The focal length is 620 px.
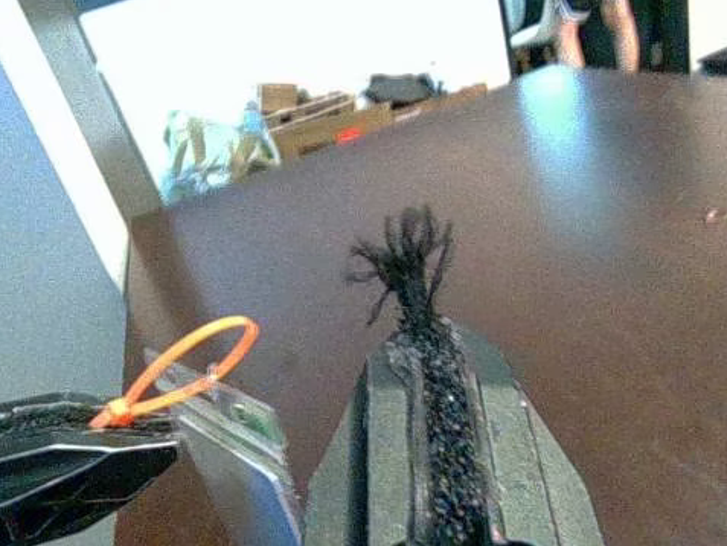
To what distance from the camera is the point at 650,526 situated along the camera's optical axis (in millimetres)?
222

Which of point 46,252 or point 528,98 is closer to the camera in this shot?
point 46,252

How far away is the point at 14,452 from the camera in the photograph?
0.435 ft

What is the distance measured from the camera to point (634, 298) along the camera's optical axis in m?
0.376

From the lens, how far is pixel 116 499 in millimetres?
142

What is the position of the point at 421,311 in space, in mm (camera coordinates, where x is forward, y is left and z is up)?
(105, -10, -7)

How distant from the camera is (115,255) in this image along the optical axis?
2.341ft

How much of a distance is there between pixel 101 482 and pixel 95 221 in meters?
0.603

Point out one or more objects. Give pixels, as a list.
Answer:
- frayed black cord (404, 258)

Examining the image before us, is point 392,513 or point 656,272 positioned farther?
point 656,272

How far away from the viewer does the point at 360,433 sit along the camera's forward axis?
83 mm

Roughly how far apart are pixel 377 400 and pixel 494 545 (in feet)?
0.080

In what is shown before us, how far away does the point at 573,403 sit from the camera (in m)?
0.298

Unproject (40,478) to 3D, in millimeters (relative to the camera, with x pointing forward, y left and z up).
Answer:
(132, 69, -44)

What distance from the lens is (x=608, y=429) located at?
276mm

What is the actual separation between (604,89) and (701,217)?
0.446 meters

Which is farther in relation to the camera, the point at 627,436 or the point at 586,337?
the point at 586,337

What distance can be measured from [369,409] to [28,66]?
0.740 meters
